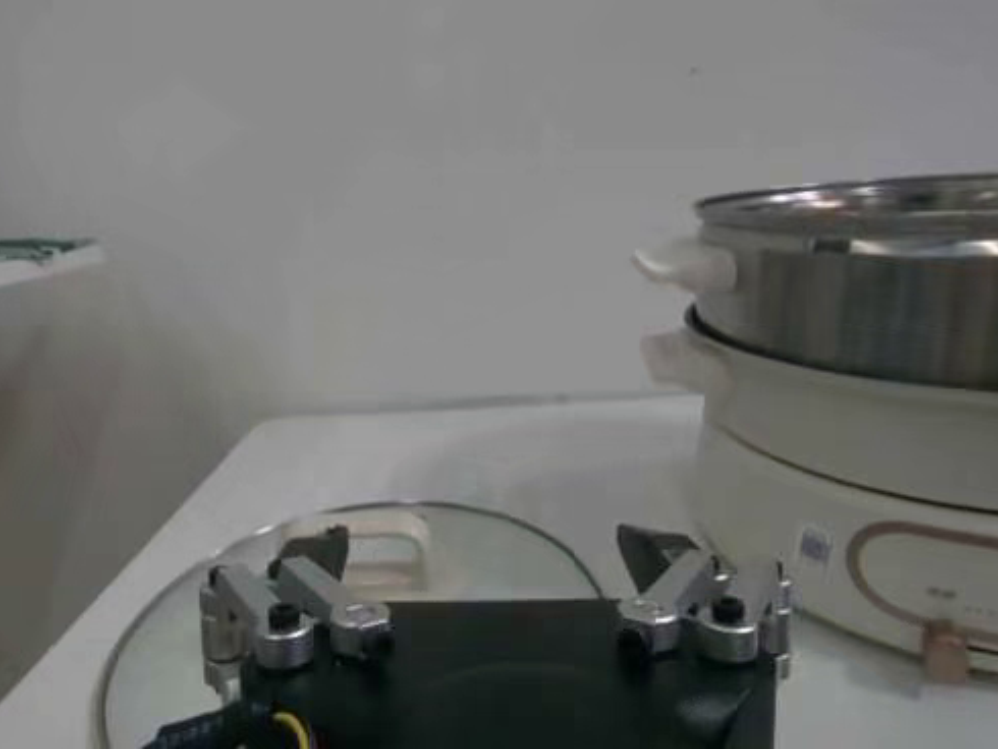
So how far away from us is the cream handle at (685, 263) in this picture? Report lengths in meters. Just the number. 0.37
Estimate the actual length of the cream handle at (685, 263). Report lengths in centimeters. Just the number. 5
